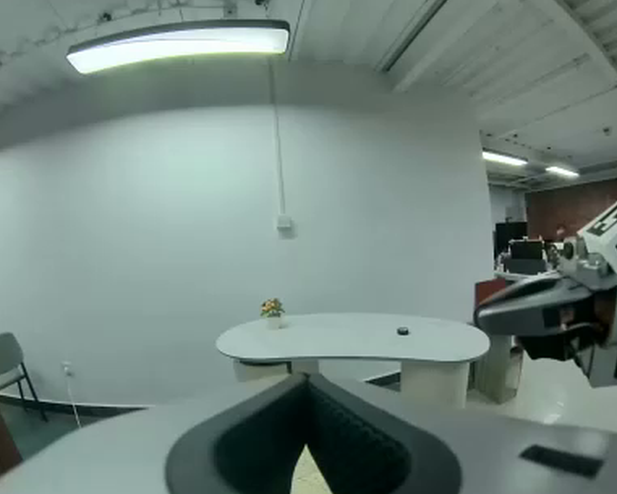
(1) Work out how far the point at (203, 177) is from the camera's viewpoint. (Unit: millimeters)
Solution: I'd say 1321 mm.
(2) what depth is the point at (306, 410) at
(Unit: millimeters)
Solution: It's roughly 95 mm from the lens.
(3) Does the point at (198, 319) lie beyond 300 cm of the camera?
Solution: Nope.
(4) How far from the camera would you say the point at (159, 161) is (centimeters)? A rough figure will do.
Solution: Around 125 cm.
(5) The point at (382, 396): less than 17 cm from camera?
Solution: Yep.
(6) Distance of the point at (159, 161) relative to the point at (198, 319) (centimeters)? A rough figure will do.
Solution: About 96 cm.
